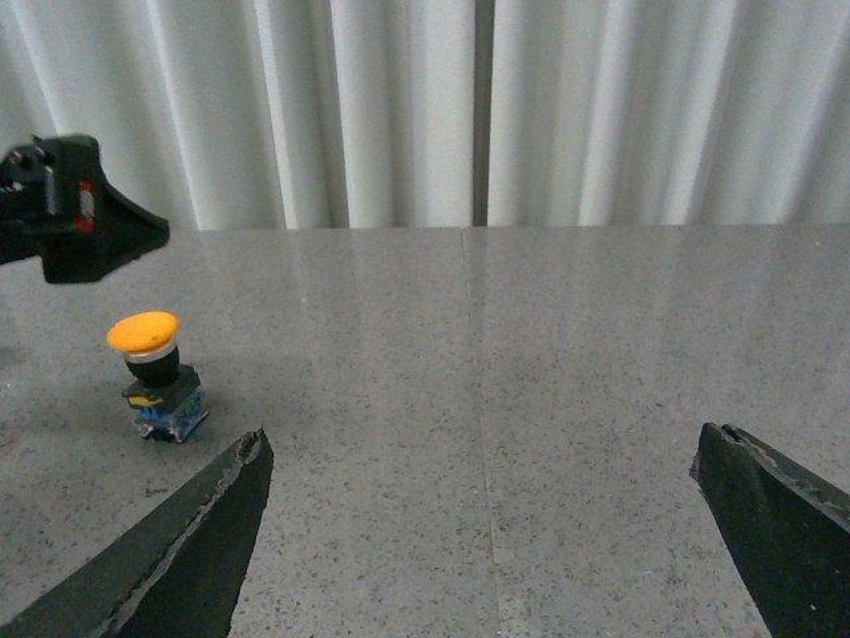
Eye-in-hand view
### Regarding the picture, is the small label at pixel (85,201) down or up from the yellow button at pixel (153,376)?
Up

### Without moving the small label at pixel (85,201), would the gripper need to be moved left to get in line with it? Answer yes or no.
Yes

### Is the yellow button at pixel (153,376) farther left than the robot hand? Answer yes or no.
Yes

